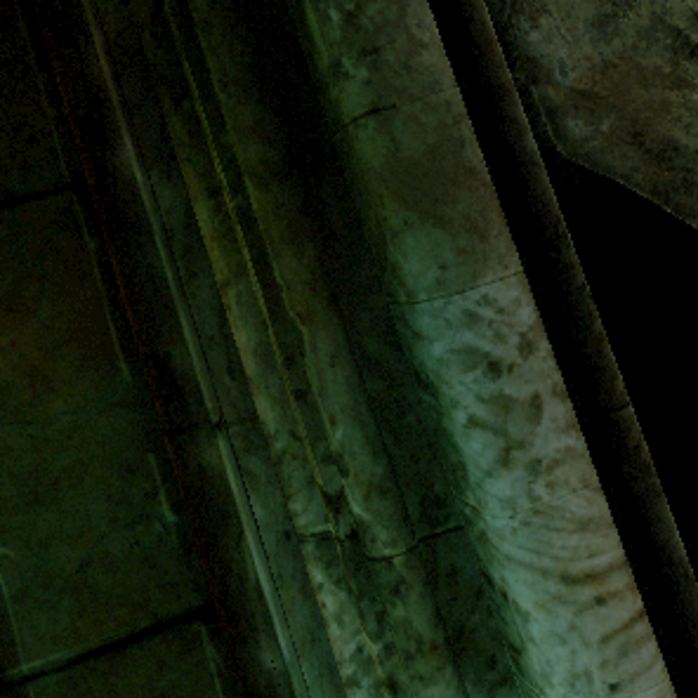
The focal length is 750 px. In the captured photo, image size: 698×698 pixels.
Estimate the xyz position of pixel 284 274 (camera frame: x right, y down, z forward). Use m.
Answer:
(-0.09, -0.10, 1.01)

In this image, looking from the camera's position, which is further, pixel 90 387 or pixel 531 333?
pixel 90 387

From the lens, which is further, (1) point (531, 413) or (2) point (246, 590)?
(2) point (246, 590)

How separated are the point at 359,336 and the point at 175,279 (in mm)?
563

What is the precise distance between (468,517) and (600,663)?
0.66 ft

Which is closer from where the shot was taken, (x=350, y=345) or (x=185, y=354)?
(x=350, y=345)

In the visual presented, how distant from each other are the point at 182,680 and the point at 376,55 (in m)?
2.13

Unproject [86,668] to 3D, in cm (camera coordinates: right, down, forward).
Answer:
(-80, 95, 238)

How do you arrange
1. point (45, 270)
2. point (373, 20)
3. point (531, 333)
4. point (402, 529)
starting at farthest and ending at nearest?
point (45, 270) > point (402, 529) > point (531, 333) > point (373, 20)

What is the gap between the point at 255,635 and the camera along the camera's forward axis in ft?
5.25

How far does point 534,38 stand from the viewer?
5.38m

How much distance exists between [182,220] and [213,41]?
56 centimetres

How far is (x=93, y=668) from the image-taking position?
2.38 m

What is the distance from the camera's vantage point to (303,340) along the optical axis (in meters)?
1.03

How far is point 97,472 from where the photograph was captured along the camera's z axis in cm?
236

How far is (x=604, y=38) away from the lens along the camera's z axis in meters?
5.42

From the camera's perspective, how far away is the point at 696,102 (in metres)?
5.56

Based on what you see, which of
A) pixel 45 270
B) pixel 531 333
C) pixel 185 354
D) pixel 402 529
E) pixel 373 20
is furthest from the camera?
pixel 45 270

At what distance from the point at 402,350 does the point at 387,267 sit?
0.12m

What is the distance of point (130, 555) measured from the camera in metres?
2.40

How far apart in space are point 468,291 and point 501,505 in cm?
26

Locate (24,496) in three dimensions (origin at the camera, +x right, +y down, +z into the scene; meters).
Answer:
(-1.00, 0.45, 2.30)

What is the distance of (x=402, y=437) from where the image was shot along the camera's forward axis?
108cm
